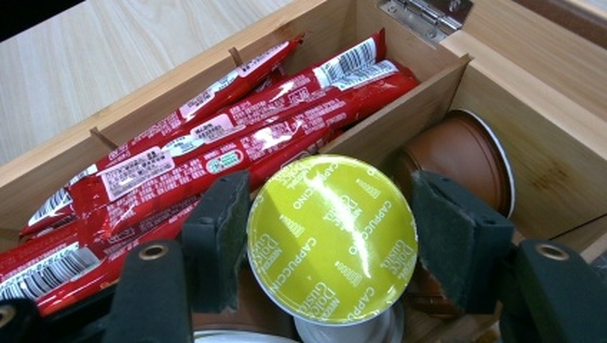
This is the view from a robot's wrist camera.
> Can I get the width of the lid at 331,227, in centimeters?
4.4 cm.
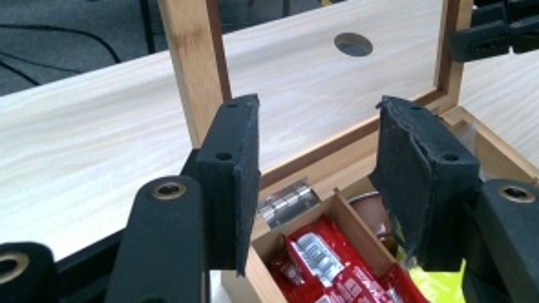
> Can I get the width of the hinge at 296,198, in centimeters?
1.8 cm.
